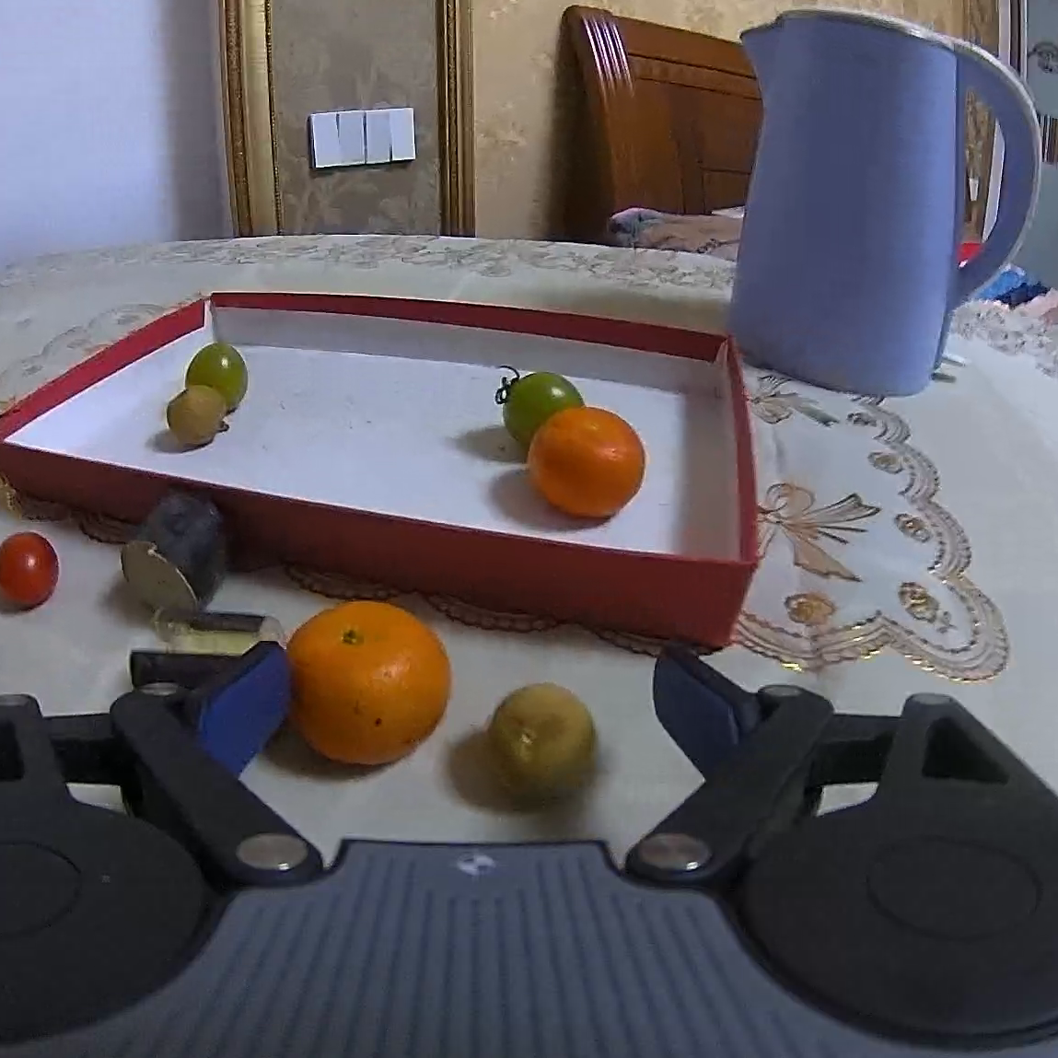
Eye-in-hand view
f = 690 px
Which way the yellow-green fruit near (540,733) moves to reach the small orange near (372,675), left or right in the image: left.
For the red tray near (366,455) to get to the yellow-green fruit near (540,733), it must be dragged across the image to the right.
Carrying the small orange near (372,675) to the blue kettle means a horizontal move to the right in the frame.
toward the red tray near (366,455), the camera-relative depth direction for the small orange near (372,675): farther
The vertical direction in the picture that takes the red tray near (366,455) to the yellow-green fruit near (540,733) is down.
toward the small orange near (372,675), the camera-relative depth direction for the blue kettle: closer
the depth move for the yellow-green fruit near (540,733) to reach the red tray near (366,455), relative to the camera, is farther
